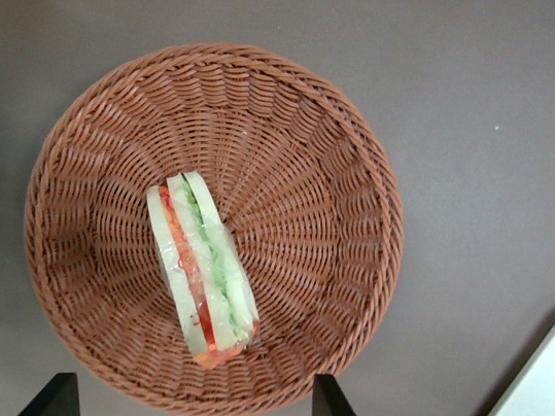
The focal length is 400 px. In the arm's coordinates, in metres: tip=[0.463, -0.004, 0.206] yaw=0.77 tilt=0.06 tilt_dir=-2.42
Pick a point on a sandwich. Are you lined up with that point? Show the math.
Sandwich: at (202, 269)
Where the gripper would land: (216, 313)
Gap right in the image: about -0.011 m
Gap up in the image: about 0.023 m
Image right, in the arm's axes = (cos(yaw), sin(yaw)) = (cos(0.77), sin(0.77)) = (0.718, 0.696)
Image up, in the arm's axes = (-sin(yaw), cos(yaw)) = (-0.696, 0.718)
Move = gap right * image right + gap up * image up = -0.011 * (0.718, 0.696) + 0.023 * (-0.696, 0.718) = (-0.024, 0.009) m
Target = tip + move = (0.463, -0.004) + (-0.024, 0.009) = (0.439, 0.005) m
Length of the move = sqrt((-0.024)^2 + 0.009^2) = 0.026 m
Lined up (within 0.02 m)? 0.026 >= 0.02, so no
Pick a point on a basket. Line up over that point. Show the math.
Basket: at (330, 205)
Where the gripper would land: (216, 313)
Gap right in the image: about 0.089 m
Gap up in the image: about 0.061 m
Image right, in the arm's axes = (cos(yaw), sin(yaw)) = (cos(0.77), sin(0.77)) = (0.718, 0.696)
Image up, in the arm's axes = (-sin(yaw), cos(yaw)) = (-0.696, 0.718)
Move = gap right * image right + gap up * image up = 0.089 * (0.718, 0.696) + 0.061 * (-0.696, 0.718) = (0.021, 0.106) m
Target = tip + move = (0.463, -0.004) + (0.021, 0.106) = (0.484, 0.102) m
Length of the move = sqrt(0.021^2 + 0.106^2) = 0.108 m
Lined up already (within 0.02 m)? 0.108 >= 0.02, so no
